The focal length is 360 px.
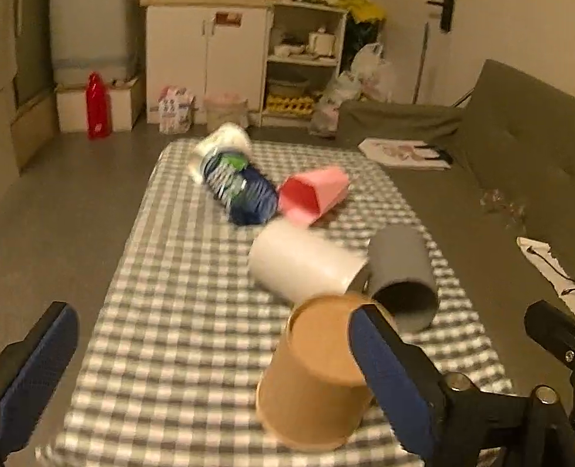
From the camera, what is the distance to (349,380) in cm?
19.5

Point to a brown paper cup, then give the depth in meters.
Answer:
(311, 384), 0.200 meters

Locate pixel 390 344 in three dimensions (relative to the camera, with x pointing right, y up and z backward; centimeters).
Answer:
(2.9, -3.0, -9.3)

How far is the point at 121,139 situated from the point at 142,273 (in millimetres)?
1769

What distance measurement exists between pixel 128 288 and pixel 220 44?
1936 millimetres

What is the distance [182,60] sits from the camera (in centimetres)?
187.2

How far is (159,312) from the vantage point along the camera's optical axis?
0.313 meters

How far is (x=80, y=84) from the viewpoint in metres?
1.710

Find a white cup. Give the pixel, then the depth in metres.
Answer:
[305, 267], 0.312 metres

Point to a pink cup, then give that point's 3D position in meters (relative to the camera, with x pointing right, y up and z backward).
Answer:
[314,188], at (0.034, 0.054, -0.437)

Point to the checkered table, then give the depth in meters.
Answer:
[179, 334], 0.297 meters

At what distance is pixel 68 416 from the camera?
20.7cm

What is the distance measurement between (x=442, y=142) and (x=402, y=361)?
152.7 centimetres

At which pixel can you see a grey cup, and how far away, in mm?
(402, 276), 308 mm

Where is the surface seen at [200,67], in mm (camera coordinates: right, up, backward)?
(-482, 980, -1923)

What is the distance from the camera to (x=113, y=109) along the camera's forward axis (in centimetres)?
183.9

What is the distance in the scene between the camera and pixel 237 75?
1998 millimetres

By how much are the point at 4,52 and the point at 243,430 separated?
1.607m

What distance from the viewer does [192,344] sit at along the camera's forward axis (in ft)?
0.953

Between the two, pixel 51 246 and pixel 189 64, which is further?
pixel 189 64

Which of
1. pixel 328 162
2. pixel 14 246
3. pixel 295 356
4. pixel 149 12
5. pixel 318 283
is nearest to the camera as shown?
pixel 295 356

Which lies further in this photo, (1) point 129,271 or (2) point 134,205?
(2) point 134,205
